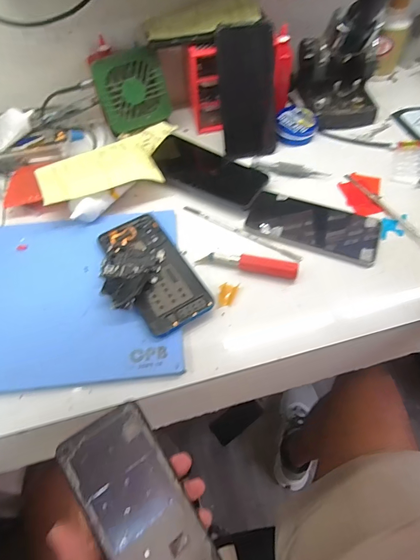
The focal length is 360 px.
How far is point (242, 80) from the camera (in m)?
0.50
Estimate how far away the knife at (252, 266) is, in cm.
41.9
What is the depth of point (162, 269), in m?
0.40
